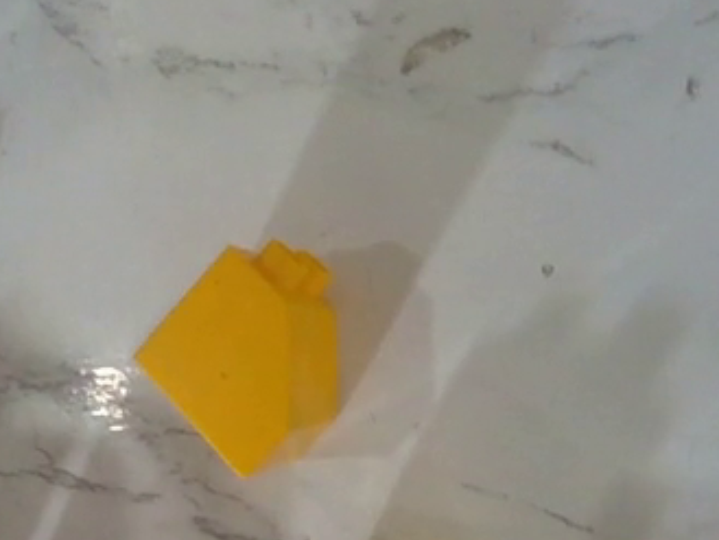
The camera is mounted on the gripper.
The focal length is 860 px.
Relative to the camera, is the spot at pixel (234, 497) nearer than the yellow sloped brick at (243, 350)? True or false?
False.
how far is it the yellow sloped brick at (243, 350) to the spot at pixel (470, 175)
6 centimetres.
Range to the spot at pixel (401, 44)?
18 centimetres.
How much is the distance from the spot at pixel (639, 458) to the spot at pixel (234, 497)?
8 centimetres.
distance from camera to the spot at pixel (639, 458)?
16 centimetres.
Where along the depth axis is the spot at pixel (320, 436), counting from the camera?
18 centimetres.
